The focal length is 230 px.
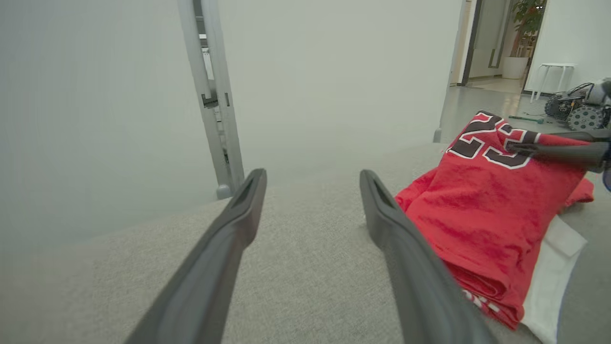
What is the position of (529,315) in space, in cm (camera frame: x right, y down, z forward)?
(20.4, 13.7, 19.9)

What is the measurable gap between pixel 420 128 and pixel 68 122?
117.2 cm

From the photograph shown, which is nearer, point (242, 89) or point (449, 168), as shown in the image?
point (449, 168)

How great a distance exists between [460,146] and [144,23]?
25.35 inches

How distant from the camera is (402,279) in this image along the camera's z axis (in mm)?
68

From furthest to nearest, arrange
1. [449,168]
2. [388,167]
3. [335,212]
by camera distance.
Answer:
[388,167]
[335,212]
[449,168]

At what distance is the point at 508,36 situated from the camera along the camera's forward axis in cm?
375.2

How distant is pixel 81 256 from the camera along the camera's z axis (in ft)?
0.93

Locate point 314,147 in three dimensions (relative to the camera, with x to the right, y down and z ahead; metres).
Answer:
(0.031, -0.059, 0.800)

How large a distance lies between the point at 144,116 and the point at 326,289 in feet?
1.87

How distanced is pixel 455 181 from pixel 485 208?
4.3 centimetres

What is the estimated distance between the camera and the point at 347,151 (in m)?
0.88

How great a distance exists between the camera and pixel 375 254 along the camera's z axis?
0.26m

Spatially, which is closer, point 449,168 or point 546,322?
point 546,322

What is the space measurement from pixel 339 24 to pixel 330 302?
2.387ft

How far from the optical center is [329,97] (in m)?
0.76

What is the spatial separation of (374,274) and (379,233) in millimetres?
185

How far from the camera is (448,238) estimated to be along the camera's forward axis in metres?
0.25

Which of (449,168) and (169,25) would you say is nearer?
(449,168)

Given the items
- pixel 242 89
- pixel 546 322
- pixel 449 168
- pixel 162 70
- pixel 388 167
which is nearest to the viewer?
pixel 546 322

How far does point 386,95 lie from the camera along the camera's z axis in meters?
0.88

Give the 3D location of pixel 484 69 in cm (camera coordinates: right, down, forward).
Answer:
(307.0, -162.6, 390.6)

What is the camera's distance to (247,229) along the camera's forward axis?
0.08 meters
